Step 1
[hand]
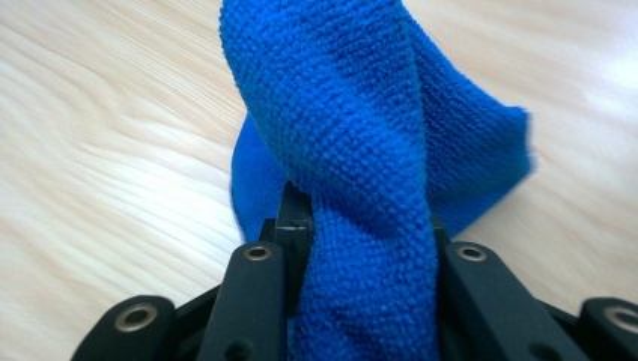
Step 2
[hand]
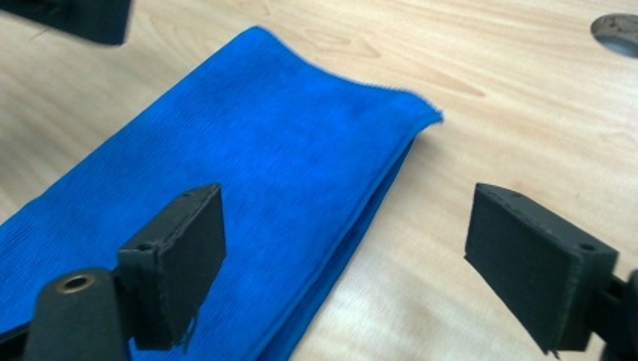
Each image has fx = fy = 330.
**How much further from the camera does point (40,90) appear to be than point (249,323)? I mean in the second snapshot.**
3.8 inches

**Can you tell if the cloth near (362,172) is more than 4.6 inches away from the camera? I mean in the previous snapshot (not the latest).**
nope

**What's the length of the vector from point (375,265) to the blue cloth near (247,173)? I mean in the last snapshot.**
3.1 inches

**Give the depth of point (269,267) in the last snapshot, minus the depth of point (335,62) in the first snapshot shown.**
2.7 inches

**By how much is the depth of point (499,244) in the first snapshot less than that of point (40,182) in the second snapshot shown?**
1.6 inches

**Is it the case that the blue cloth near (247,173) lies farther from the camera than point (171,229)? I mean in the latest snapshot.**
yep

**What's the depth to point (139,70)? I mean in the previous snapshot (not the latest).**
8.0 inches

